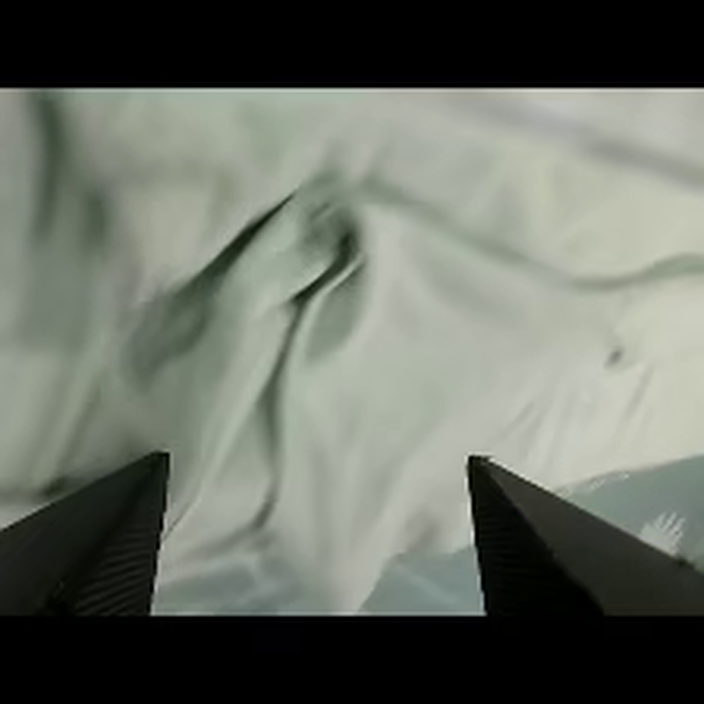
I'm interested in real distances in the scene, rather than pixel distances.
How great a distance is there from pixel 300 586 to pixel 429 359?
111 millimetres

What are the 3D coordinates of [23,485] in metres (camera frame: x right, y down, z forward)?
(-0.089, 0.035, 0.220)

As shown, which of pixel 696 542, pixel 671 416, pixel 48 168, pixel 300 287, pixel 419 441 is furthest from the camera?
pixel 696 542

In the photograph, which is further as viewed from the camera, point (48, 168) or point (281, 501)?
point (281, 501)

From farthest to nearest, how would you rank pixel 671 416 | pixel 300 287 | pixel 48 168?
pixel 671 416 → pixel 300 287 → pixel 48 168

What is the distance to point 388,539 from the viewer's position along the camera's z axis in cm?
34.4

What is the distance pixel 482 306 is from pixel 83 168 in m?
0.18

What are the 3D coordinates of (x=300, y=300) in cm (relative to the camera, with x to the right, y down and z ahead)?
(-0.9, -2.1, 25.1)

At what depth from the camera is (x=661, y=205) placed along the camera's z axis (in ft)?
1.20

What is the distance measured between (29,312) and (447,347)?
0.17 m

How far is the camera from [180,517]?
0.860 feet

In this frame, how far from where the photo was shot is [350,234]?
252 millimetres

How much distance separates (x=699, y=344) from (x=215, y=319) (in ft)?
1.11

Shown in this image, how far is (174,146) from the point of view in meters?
0.20

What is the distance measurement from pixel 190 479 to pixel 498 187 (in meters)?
0.16

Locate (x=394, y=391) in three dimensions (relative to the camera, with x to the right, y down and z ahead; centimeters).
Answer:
(2.6, 1.1, 30.1)

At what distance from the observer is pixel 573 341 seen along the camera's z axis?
366 mm

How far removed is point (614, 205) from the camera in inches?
13.40

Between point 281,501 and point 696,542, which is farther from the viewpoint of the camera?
point 696,542

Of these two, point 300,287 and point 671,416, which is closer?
point 300,287

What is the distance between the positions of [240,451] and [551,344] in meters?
0.17

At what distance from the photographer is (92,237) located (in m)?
0.20

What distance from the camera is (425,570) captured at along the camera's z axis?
14.88 inches
